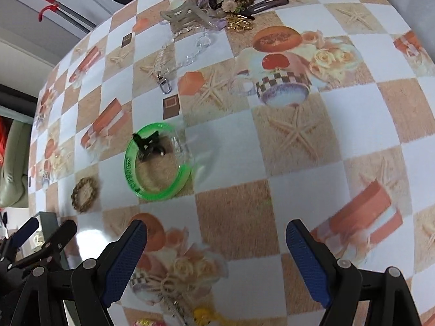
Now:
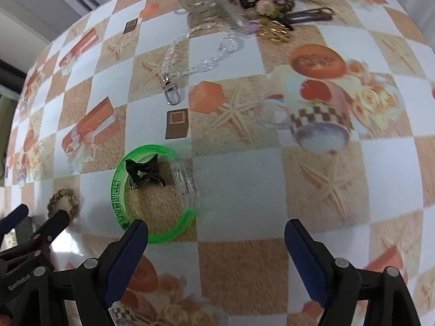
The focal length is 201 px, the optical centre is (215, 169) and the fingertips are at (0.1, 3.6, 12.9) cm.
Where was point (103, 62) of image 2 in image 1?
[108, 72]
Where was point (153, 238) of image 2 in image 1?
[160, 197]
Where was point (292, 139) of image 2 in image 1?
[259, 101]
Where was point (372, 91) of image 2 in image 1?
[327, 52]
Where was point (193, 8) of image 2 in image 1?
[173, 17]
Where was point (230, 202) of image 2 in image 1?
[216, 157]
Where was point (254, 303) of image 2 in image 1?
[248, 244]
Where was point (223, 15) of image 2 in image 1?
[197, 19]
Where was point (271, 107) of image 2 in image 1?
[240, 80]
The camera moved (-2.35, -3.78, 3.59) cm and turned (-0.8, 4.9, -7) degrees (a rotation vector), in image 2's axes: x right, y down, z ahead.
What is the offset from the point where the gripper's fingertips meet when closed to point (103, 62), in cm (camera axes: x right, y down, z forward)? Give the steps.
In image 1: (108, 72)
Lens distortion: too large to triangulate
Depth ≈ 20.0 cm
Right of the camera ≈ -14.3 cm
Down from the camera ≈ -13.7 cm
Offset = (right, down, depth) - fingertips = (-14.3, -13.7, 20.0) - (0.1, 3.6, 12.9) = (-14.4, -17.3, 7.1) cm
Between the fingers? no
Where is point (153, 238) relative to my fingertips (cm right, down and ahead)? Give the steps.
In image 1: (160, 197)
Lens distortion: too large to triangulate
Depth ≈ 13.9 cm
Right of the camera ≈ -4.6 cm
Down from the camera ≈ 5.2 cm
Offset = (right, down, depth) - fingertips = (-4.6, 5.2, 13.9) - (0.1, 3.6, 12.9) = (-4.7, 1.6, 1.0) cm
Between the fingers? maybe
